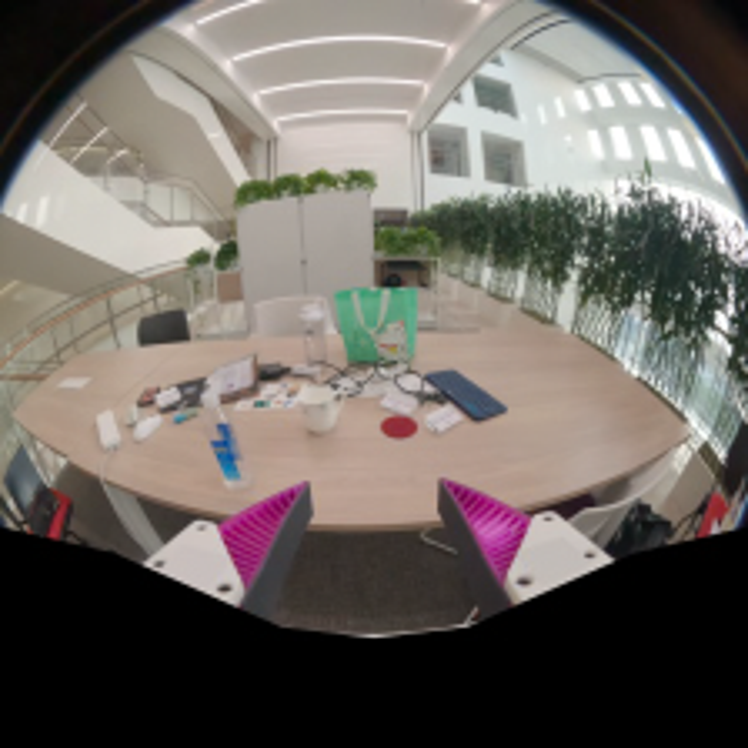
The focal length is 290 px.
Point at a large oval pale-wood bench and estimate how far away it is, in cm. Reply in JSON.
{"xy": [502, 452], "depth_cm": 61.0}
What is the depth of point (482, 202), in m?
3.46
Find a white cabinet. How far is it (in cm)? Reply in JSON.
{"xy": [305, 242], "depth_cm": 294.8}
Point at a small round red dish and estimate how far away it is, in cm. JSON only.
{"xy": [399, 425], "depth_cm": 72.0}
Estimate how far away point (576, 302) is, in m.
2.32
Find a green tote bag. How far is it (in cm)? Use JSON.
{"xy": [365, 325], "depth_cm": 98.8}
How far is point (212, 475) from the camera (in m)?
0.54
